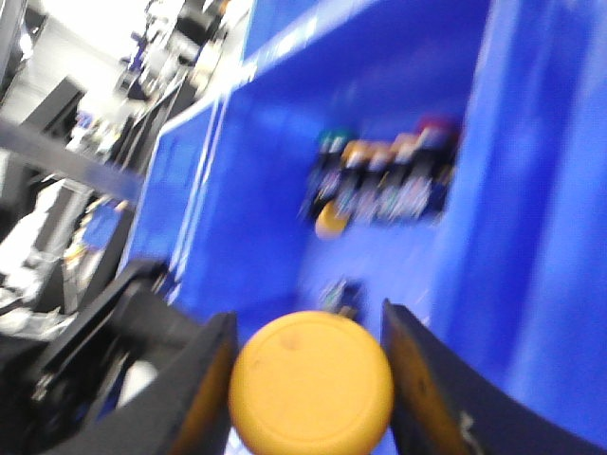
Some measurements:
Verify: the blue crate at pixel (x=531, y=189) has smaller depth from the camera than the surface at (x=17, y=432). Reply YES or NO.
NO
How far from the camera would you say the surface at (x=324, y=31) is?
The surface at (x=324, y=31) sits about 36.5 centimeters away.
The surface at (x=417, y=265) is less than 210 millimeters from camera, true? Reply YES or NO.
NO
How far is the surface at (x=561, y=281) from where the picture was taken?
16.0 centimeters, roughly.
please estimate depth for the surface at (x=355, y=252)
Its depth is about 54.1 centimeters.
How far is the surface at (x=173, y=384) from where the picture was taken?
Looks like 8.1 centimeters.
